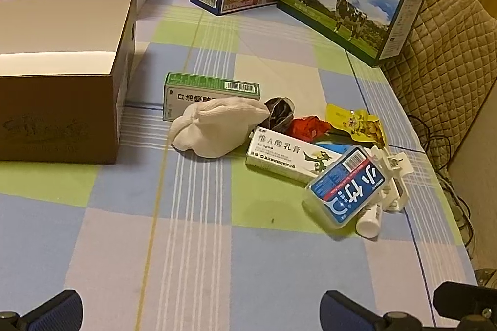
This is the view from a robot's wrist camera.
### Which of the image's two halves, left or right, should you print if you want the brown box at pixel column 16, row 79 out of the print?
right

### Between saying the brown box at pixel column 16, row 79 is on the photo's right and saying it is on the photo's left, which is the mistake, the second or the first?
the first

